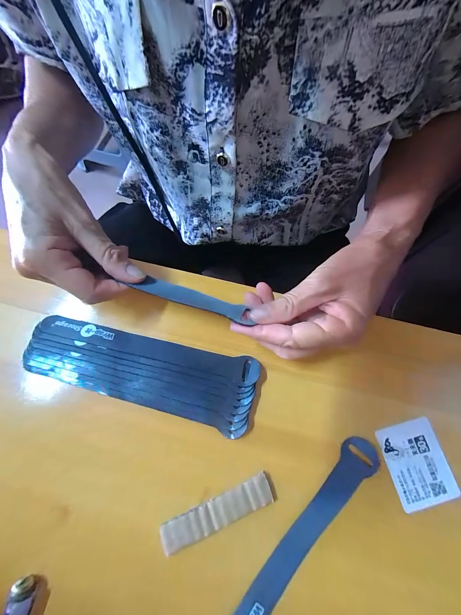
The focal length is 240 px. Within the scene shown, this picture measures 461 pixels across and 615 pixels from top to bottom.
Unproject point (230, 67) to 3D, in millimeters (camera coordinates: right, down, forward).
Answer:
(0, -149, 150)

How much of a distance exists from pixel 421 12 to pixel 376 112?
0.139ft

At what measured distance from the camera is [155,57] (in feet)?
0.532

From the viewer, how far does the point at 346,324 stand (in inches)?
6.67

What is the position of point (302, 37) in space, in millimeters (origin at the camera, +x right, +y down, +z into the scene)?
(42, -158, 142)

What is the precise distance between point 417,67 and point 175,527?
33.7cm

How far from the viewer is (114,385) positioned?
0.207m

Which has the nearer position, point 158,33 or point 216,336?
point 158,33

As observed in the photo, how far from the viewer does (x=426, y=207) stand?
0.202 m

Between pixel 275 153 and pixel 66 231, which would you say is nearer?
pixel 66 231

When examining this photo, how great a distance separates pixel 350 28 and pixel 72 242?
22.0 centimetres

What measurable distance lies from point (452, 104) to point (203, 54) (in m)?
0.213

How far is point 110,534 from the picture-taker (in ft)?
0.615

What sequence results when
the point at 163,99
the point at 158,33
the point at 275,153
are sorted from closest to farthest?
the point at 158,33 < the point at 163,99 < the point at 275,153

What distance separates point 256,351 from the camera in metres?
0.220

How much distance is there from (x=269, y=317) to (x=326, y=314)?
0.042 m

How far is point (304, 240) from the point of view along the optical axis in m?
0.306

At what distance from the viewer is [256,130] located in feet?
0.620

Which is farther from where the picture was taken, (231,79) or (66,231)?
(66,231)

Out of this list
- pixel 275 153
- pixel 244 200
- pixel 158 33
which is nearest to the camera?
pixel 158 33

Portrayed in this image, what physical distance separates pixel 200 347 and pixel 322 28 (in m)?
0.230

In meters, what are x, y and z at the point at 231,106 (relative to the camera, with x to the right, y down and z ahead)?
(0.001, -0.138, 0.166)

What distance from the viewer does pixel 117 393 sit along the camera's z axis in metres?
0.206
